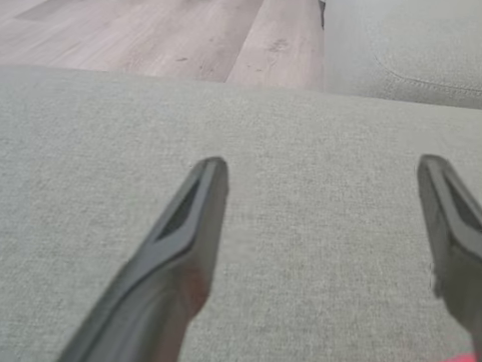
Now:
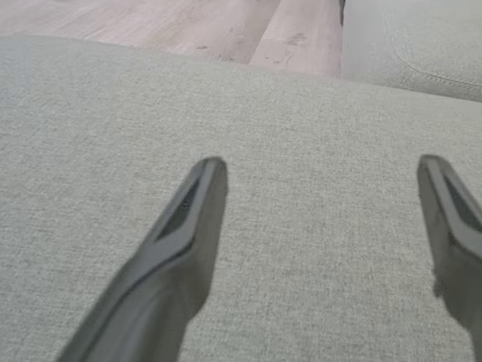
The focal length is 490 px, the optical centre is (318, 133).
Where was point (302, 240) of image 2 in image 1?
[279, 288]
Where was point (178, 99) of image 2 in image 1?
[142, 129]
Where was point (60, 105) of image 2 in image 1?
[12, 145]
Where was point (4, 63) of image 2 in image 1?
out of view
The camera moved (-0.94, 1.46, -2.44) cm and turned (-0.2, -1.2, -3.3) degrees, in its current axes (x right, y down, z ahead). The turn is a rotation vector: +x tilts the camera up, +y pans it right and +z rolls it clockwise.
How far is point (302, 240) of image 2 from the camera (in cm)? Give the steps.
Same point in image 1: (279, 288)
Lens distortion: small
With the camera's turn undone = (279, 288) rotated by (0.2, 1.2, 3.3) degrees = (281, 284)
Shift in y = 284 − 240 = 44 px
Pixels from centre = 284 − 133 = 151 px
Depth = (focal length × move down − pixels from centre × move ahead) ÷ shift = (490 × 1.46 − 151 × (-2.44)) ÷ 44 = (715.4 − (-368.44)) ÷ 44 = 1083.84 ÷ 44 = 24.6 cm
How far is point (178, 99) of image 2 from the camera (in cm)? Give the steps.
Same point in image 1: (142, 129)
Lens distortion: small
With the camera's turn undone = (142, 129) rotated by (0.2, 1.2, 3.3) degrees = (154, 118)
Shift in x = 154 − 178 = -24 px
Pixels from centre = 154 − 318 = -164 px
Depth = (focal length × move right − pixels from centre × move ahead) ÷ shift = (490 × (-0.94) − (-164) × (-2.44)) ÷ (-24) = (-460.6 − 400.16) ÷ (-24) = -860.76 ÷ (-24) = 35.9 cm
